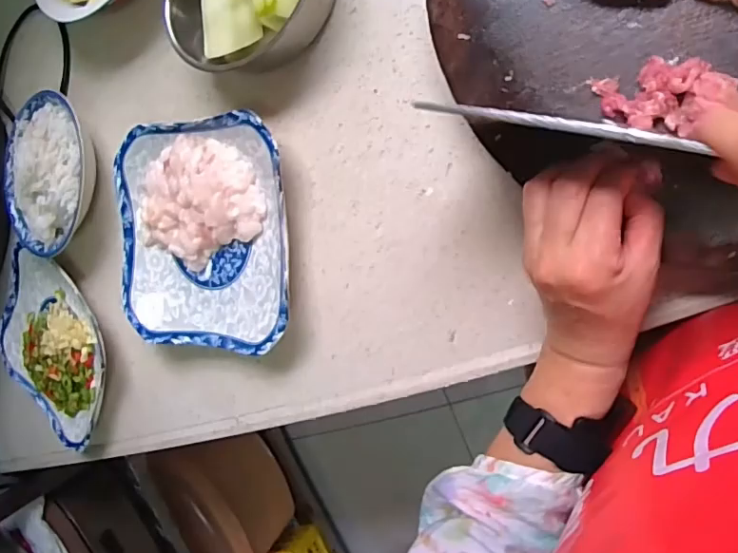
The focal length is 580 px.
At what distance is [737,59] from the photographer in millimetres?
277

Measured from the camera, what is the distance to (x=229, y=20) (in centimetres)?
41.1

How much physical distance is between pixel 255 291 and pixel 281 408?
102 millimetres

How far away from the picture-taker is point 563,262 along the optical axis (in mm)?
283

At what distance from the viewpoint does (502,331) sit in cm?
40.9

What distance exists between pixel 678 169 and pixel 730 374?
13.2cm

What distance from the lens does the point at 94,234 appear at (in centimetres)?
55.7

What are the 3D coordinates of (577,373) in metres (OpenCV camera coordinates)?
(0.120, 0.058, 0.323)

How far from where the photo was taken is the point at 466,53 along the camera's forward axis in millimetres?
344

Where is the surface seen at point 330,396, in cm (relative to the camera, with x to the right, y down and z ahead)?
(-3.5, 9.6, 47.0)

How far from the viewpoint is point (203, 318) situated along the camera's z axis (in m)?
0.495

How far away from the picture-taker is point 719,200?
292 millimetres

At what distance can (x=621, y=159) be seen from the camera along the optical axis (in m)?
0.298

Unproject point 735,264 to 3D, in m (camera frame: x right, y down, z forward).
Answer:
(0.220, -0.005, 0.302)
